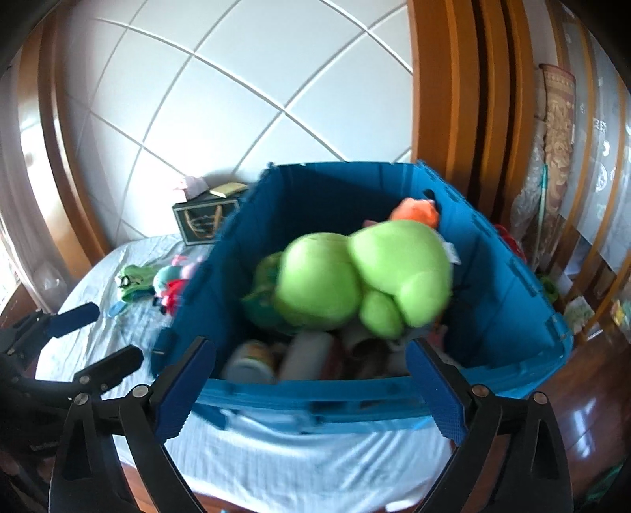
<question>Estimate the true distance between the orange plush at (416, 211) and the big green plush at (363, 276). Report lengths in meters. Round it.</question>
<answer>~0.26 m</answer>
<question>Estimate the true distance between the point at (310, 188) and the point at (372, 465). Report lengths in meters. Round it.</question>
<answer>~0.63 m</answer>
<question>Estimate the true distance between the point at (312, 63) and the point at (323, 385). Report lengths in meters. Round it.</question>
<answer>~0.84 m</answer>
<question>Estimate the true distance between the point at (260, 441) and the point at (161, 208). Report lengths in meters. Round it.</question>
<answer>~0.96 m</answer>
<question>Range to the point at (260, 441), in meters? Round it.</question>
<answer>~0.35 m</answer>
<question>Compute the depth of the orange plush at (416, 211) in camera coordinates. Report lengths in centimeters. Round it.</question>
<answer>~43 cm</answer>
